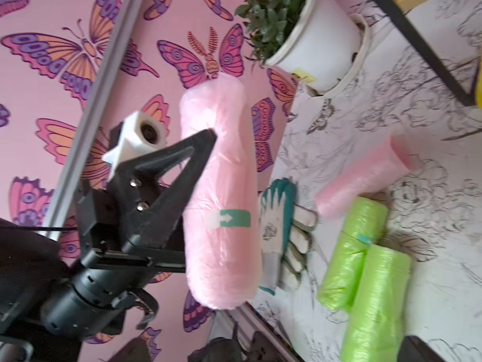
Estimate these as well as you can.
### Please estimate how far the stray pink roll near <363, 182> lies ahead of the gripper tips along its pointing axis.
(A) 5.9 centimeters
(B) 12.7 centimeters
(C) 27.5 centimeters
C

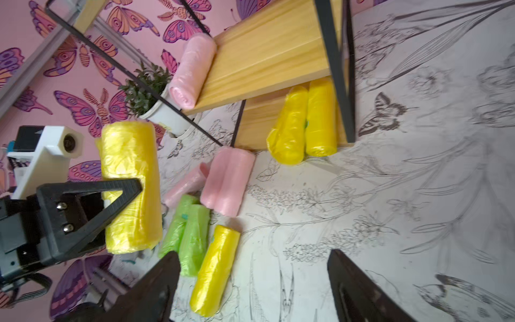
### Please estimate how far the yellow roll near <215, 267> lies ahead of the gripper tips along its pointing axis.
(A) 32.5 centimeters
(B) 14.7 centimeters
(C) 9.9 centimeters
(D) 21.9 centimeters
B

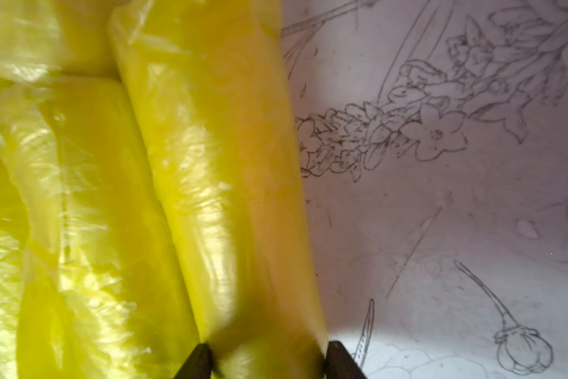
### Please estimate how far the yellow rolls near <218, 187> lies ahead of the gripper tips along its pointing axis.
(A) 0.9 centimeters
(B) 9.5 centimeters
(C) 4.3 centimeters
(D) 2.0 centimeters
A

